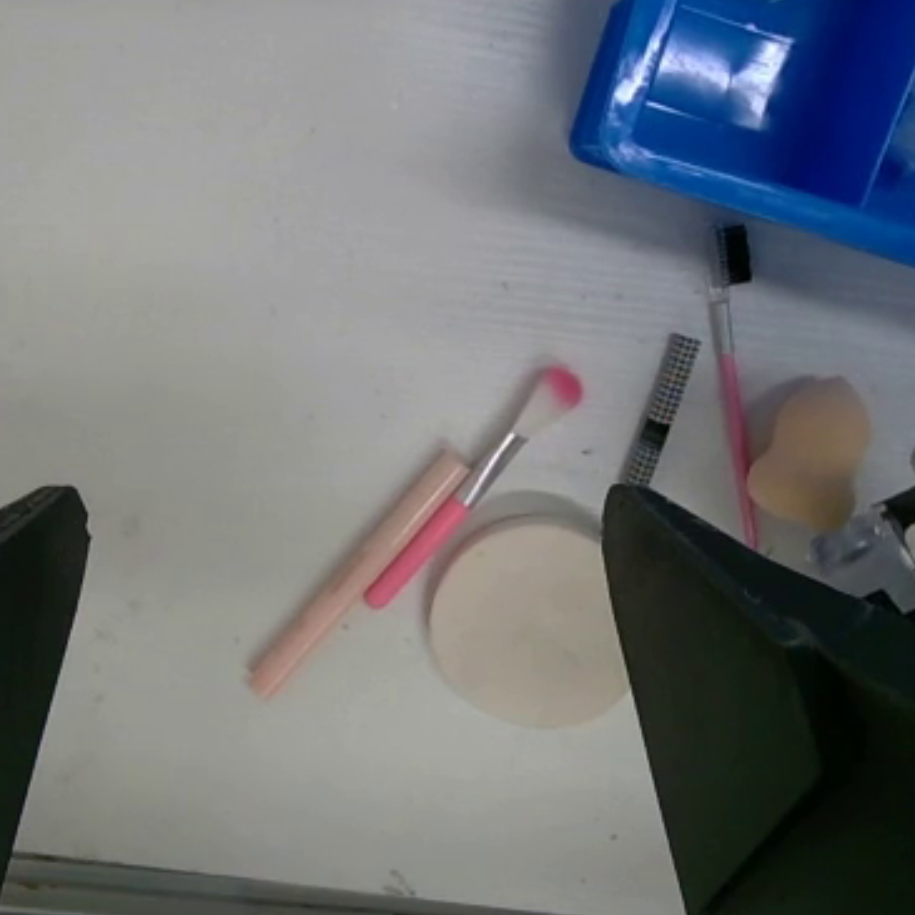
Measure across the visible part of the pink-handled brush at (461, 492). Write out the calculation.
Physical size ≈ 12.2 cm
Edges: (364, 596), (572, 376)
Size in pixels = √((572 − 364)² + (596 − 376)²) = 303 px
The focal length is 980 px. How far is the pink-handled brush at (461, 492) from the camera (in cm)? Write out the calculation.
Distance from the camera = focal length × physical size ÷ size in pixels = 980 × 12.2 ÷ 303 = 39.5 cm
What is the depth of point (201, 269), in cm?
37.5
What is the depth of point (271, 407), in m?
0.39
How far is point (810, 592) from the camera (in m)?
0.10
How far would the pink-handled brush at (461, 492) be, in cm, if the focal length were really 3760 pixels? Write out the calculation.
Distance from the camera = focal length × physical size ÷ size in pixels = 3760 × 12.2 ÷ 303 = 151.4 cm
